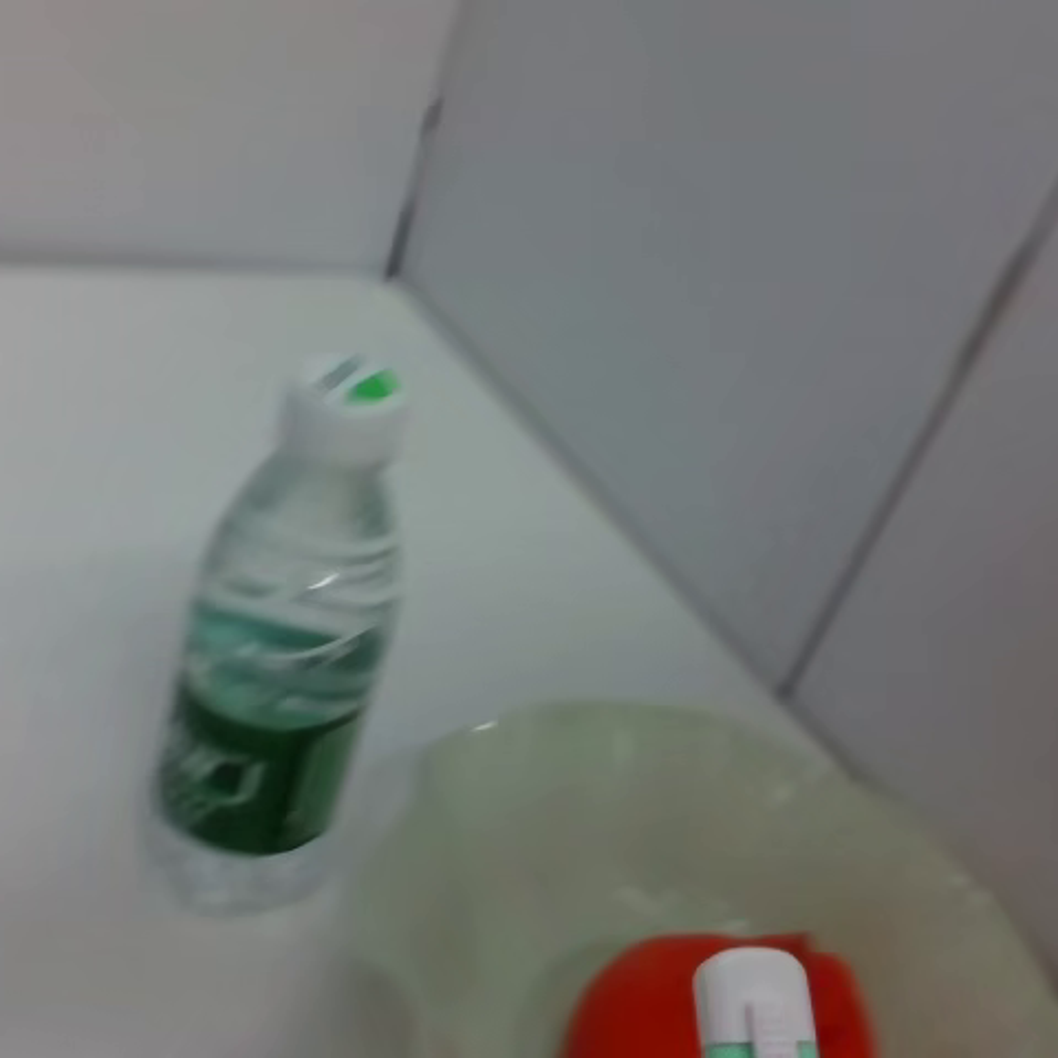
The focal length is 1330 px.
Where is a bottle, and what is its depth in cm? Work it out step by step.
Pixel: (285, 664)
Edges: (190, 606), (380, 660)
Apparent size = √((380 - 190)² + (660 - 606)²) = 198 px
Real size ≈ 5.7 cm
Distance = focal length × real size / apparent size = 1330 × 5.7 / 198 = 38.3 cm
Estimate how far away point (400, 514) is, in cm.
63.7
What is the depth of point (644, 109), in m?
0.64
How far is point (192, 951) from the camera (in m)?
0.41
